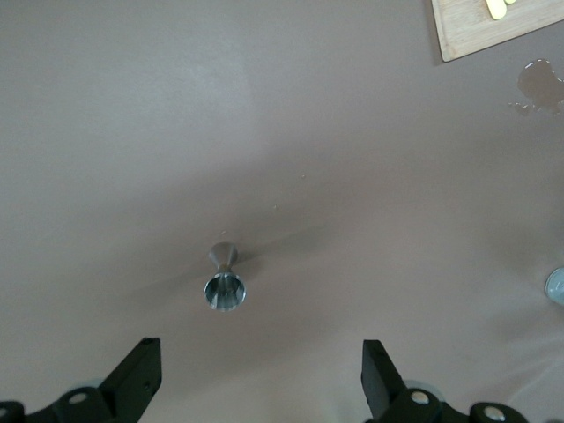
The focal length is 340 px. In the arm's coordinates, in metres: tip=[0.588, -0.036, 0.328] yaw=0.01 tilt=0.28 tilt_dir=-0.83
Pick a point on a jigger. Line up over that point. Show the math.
Jigger: pixel (224, 291)
Going straight down, the gripper lands at: (233, 192)
Error right in the picture ≈ -0.021 m
Error up in the picture ≈ -0.097 m
Picture right, in the arm's axes = (cos(yaw), sin(yaw)) = (cos(0.01), sin(0.01)) = (1.000, 0.010)
Picture up, in the arm's axes = (-sin(yaw), cos(yaw)) = (-0.010, 1.000)
Move = error right × picture right + error up × picture up = -0.021 × (1.000, 0.010) + (-0.097) × (-0.010, 1.000) = (-0.020, -0.097) m
New position = tip + move = (0.588, -0.036) + (-0.020, -0.097) = (0.568, -0.133) m
Length of the move = √((-0.020)² + (-0.097)²) = 0.099 m
Lined up to begin with (within 0.02 m)? 0.099 ≥ 0.02, so no
